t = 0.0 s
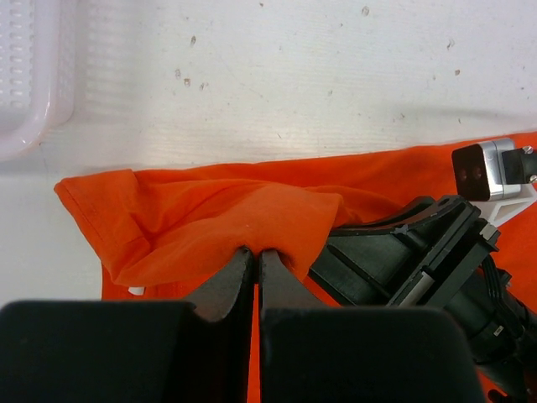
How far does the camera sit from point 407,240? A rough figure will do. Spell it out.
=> Twenty centimetres
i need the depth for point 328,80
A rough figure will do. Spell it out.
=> Thirty-one centimetres
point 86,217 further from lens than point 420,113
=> No
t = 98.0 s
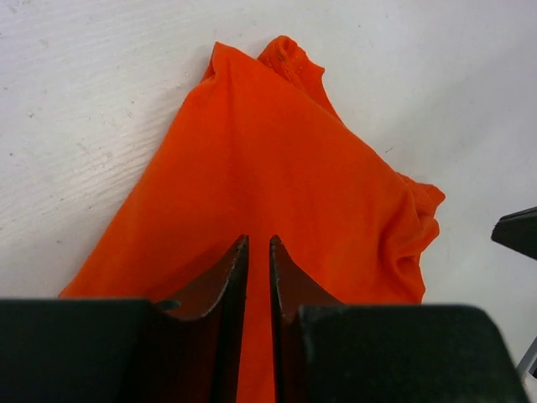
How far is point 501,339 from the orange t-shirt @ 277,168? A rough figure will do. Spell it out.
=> Sixteen centimetres
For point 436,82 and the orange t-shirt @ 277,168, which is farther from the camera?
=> Point 436,82
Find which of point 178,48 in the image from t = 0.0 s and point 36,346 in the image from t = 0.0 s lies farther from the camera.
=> Point 178,48 in the image from t = 0.0 s
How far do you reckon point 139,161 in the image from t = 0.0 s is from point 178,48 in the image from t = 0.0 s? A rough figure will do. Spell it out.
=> Eleven centimetres
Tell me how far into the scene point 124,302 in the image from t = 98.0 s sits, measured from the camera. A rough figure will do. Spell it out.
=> Three centimetres
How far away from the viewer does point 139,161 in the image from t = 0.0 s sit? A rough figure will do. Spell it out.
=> Thirty centimetres
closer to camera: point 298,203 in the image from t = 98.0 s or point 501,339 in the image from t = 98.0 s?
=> Point 501,339 in the image from t = 98.0 s
